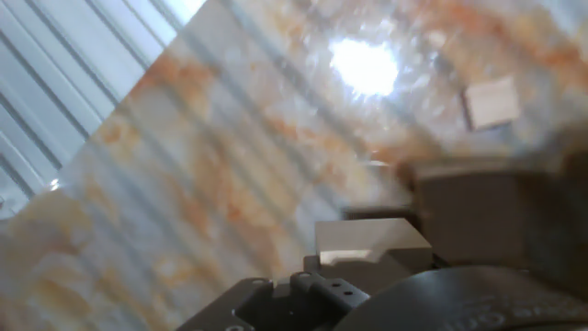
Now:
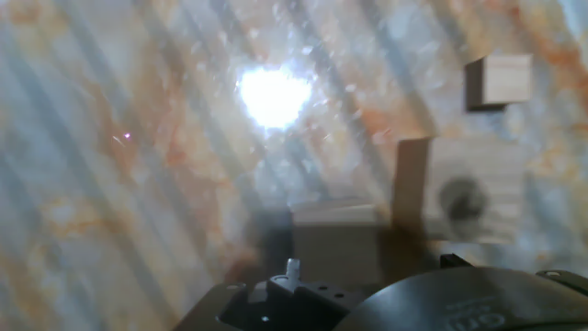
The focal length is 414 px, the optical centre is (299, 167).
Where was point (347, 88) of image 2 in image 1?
[355, 133]
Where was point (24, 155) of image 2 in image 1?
[134, 233]
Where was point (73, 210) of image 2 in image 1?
[174, 265]
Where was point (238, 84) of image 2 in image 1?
[266, 151]
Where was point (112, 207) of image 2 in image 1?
[199, 259]
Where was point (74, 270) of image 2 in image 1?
[185, 307]
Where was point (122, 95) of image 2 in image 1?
[187, 177]
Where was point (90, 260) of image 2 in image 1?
[194, 298]
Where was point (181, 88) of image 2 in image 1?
[226, 163]
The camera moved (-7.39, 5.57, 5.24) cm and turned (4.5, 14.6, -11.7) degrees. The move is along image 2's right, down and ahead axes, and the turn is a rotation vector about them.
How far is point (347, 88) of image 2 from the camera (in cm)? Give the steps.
Match in image 1: (355, 133)
Lens distortion: small
Corrected for the turn = (355, 133) rotated by (-4.5, -14.6, 11.7) degrees = (252, 167)
Disparity in x = 252 − 347 = -95 px
Pixels from centre = 252 − 299 = -47 px
Depth = (focal length × move right − pixels from centre × move ahead) / disparity = (414 × (-7.39) − (-47) × 5.24) / (-95) = (-3059.46 − (-246.28)) / (-95) = -2813.18 / (-95) = 29.6 cm
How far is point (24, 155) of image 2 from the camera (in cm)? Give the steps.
Match in image 1: (134, 233)
Lens distortion: small
Corrected for the turn = (134, 233) rotated by (-4.5, -14.6, 11.7) degrees = (-25, 227)
Disparity in y = 227 − 155 = 72 px
Pixels from centre = 227 − 167 = 60 px
Depth = (focal length × move down − pixels from centre × move ahead) / disparity = (414 × 5.57 − 60 × 5.24) / 72 = (2305.98 − 314.4) / 72 = 1991.58 / 72 = 27.7 cm
